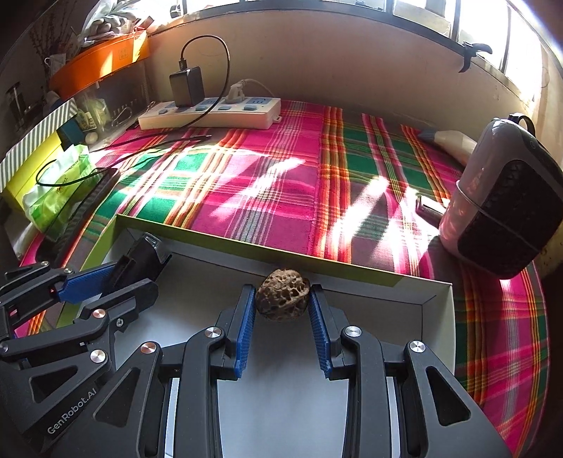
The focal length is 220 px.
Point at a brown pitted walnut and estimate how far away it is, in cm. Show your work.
Location: (282, 295)
Edges: (256, 292), (307, 298)
Size in pixels = √((307 − 256)² + (298 − 292)²) = 51 px
Real size ≈ 2.6 cm
Distance = focal length × real size / size in pixels = 220 × 2.6 / 51 = 11.2 cm
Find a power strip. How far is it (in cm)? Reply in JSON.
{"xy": [255, 112], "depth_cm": 25.5}
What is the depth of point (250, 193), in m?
0.19
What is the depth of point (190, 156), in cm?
23.2
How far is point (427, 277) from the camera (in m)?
0.14
